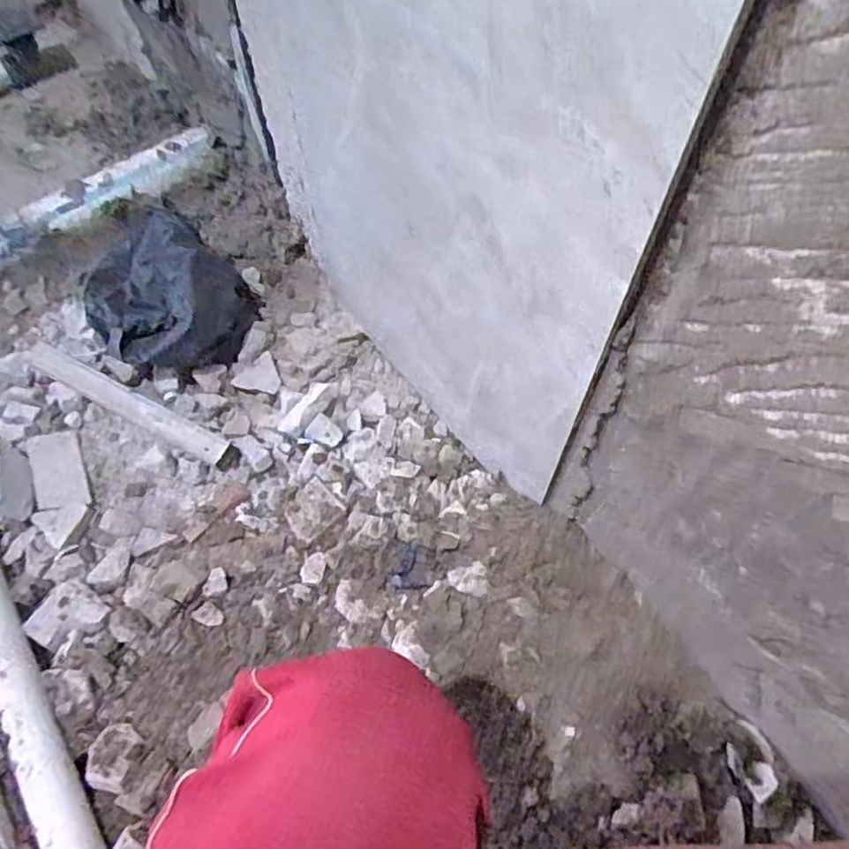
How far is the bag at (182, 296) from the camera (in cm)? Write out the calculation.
Edge pixels: (111, 249), (230, 365)
Physical size ≈ 23.3 cm
Apparent size = √((230 - 111)² + (365 - 249)²) = 166 px
Focal length ≈ 640 px
Depth = focal length × physical size / apparent size = 640 × 23.3 / 166 = 89.8 cm
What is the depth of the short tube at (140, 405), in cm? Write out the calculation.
Edge pixels: (28, 352), (226, 456)
Physical size ≈ 29.3 cm
Apparent size = √((226 - 28)² + (456 - 352)²) = 224 px
Depth = focal length × physical size / apparent size = 640 × 29.3 / 224 = 83.7 cm
